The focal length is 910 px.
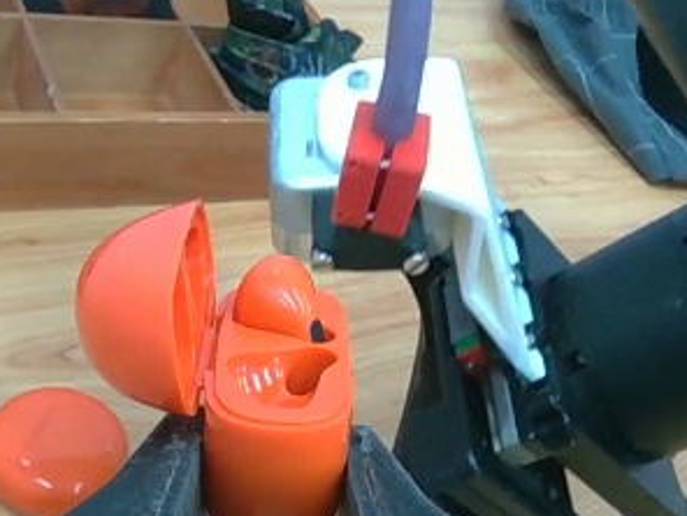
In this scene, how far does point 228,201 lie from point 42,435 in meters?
0.192

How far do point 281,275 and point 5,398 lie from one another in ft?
0.732

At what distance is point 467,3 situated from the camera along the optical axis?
76.5cm

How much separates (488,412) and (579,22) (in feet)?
1.795

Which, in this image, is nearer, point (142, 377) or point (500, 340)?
point (142, 377)

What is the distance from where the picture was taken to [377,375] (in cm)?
39.7

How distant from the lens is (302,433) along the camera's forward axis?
11.5cm

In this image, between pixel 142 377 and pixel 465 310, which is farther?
pixel 465 310

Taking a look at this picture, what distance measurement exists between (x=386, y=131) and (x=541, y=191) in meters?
0.406

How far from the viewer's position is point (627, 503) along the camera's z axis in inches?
8.91

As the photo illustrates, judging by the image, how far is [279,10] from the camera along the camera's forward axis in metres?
0.472

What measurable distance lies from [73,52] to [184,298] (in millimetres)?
371

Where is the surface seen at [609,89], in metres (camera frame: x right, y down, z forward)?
(0.184, -0.116, 0.655)

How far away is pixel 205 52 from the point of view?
1.566 ft

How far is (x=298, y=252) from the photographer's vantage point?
0.657 ft

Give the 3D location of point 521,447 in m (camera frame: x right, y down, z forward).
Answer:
(0.039, 0.042, 0.199)

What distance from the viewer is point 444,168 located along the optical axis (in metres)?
0.189

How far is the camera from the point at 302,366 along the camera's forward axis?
0.423 feet

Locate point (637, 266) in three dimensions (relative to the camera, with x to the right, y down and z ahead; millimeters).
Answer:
(71, 2, 225)

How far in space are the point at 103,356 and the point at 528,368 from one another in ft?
0.383
